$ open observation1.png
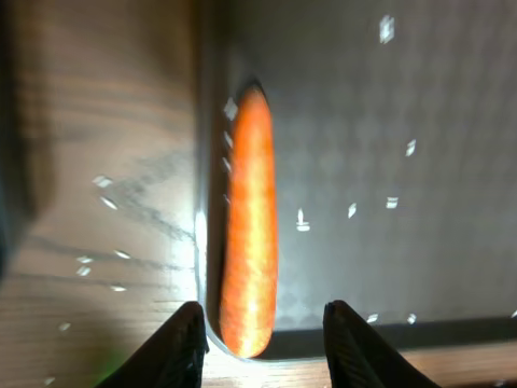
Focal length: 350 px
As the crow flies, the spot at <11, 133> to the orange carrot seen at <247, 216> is 11.3 cm.
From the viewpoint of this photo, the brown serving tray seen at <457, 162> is 19.6 cm away.
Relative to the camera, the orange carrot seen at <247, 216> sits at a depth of 16.4 cm.
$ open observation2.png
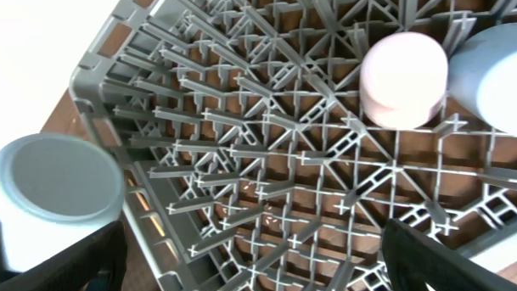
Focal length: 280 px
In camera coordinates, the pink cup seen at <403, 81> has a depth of 19.7 cm.
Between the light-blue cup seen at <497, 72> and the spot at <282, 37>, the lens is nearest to the light-blue cup seen at <497, 72>.
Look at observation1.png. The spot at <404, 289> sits 22.2 cm from the camera.
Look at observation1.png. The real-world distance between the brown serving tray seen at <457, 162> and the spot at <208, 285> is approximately 15.7 cm.
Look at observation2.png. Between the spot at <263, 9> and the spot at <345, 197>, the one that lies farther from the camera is the spot at <263, 9>.
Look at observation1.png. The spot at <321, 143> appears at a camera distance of 18.1 cm.
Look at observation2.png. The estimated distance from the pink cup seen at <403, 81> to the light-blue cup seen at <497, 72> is 5.3 cm.
